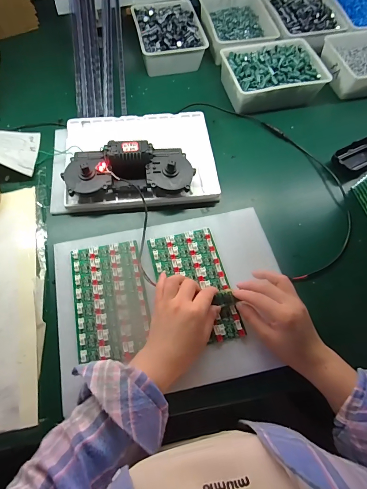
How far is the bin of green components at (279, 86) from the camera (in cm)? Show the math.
Opposite edges: (223, 87), (329, 71)
Physical span ≈ 23.3 cm
Apparent span = √((329 - 223)² + (87 - 71)²) = 107 px
Focal length ≈ 290 px
Distance from the camera = focal length × physical span / apparent span = 290 × 23.3 / 107 = 63.1 cm
